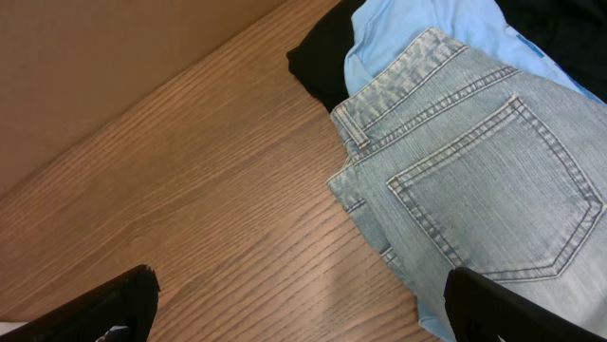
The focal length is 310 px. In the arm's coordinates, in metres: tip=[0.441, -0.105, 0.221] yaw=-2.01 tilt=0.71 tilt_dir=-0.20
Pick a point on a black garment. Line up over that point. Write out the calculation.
Black garment: pixel (317, 57)
Spot straight below the gripper: (347, 261)
Offset right in the image: about -0.024 m
Offset up in the image: about 0.218 m
Image right, in the arm's axes = (cos(yaw), sin(yaw)) = (cos(-2.01), sin(-2.01)) = (-0.425, -0.905)
Image up, in the arm's axes = (-sin(yaw), cos(yaw)) = (0.905, -0.425)
Move = offset right * image right + offset up * image up = -0.024 * (-0.425, -0.905) + 0.218 * (0.905, -0.425) = (0.207, -0.071) m
Target = tip + move = (0.441, -0.105) + (0.207, -0.071) = (0.648, -0.176) m
Distance to move = sqrt(0.207^2 + (-0.071)^2) = 0.219 m
Lined up already (within 0.02 m)? 0.219 >= 0.02, so no
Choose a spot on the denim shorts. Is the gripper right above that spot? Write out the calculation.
Denim shorts: pixel (469, 185)
Spot straight below the gripper: (347, 261)
Offset right in the image: about 0.107 m
Offset up in the image: about 0.062 m
Image right, in the arm's axes = (cos(yaw), sin(yaw)) = (cos(-2.01), sin(-2.01)) = (-0.425, -0.905)
Image up, in the arm's axes = (-sin(yaw), cos(yaw)) = (0.905, -0.425)
Move = offset right * image right + offset up * image up = 0.107 * (-0.425, -0.905) + 0.062 * (0.905, -0.425) = (0.011, -0.123) m
Target = tip + move = (0.441, -0.105) + (0.011, -0.123) = (0.452, -0.228) m
Distance to move = sqrt(0.011^2 + (-0.123)^2) = 0.123 m
Lined up (within 0.02 m)? 0.123 >= 0.02, so no
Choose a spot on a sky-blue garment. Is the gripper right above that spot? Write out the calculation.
Sky-blue garment: pixel (391, 22)
Spot straight below the gripper: (347, 261)
Offset right in the image: about 0.056 m
Offset up in the image: about 0.236 m
Image right, in the arm's axes = (cos(yaw), sin(yaw)) = (cos(-2.01), sin(-2.01)) = (-0.425, -0.905)
Image up, in the arm's axes = (-sin(yaw), cos(yaw)) = (0.905, -0.425)
Move = offset right * image right + offset up * image up = 0.056 * (-0.425, -0.905) + 0.236 * (0.905, -0.425) = (0.190, -0.151) m
Target = tip + move = (0.441, -0.105) + (0.190, -0.151) = (0.631, -0.256) m
Distance to move = sqrt(0.190^2 + (-0.151)^2) = 0.243 m
Lined up (within 0.02 m)? 0.243 >= 0.02, so no
